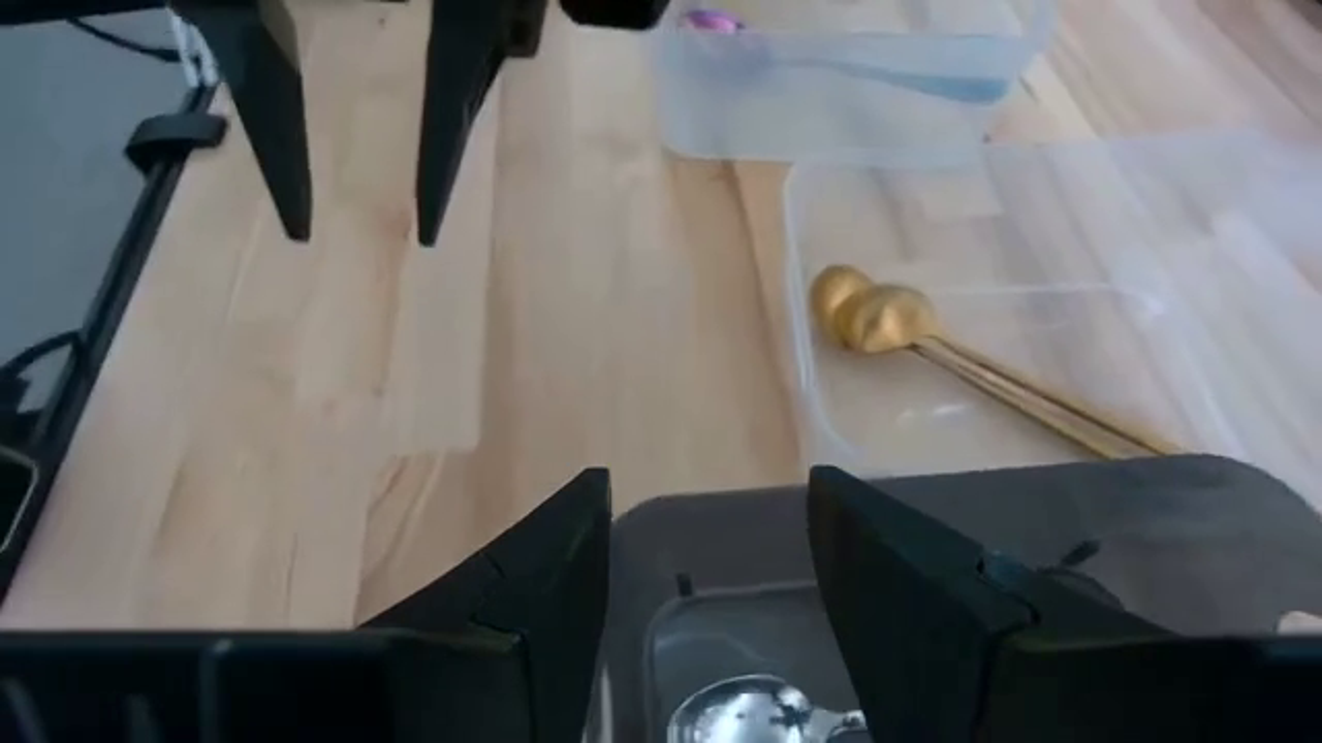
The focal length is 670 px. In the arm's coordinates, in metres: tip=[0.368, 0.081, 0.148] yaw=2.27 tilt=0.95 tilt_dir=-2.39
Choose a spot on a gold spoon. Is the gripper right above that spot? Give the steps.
Gold spoon: at (874, 316)
Going straight down, the gripper lands at: (718, 671)
Offset right in the picture ≈ 0.078 m
Offset up in the picture ≈ 0.145 m
Picture right, in the arm's axes = (cos(yaw), sin(yaw)) = (cos(2.27), sin(2.27)) = (-0.644, 0.765)
Picture up, in the arm's axes = (-sin(yaw), cos(yaw)) = (-0.765, -0.644)
Move = offset right × picture right + offset up × picture up = 0.078 × (-0.644, 0.765) + 0.145 × (-0.765, -0.644) = (-0.161, -0.034) m
Goal = tip + move = (0.368, 0.081) + (-0.161, -0.034) = (0.207, 0.047) m
Distance to move = √((-0.161)² + (-0.034)²) = 0.165 m
Lined up (within 0.02 m)? 0.165 ≥ 0.02, so no
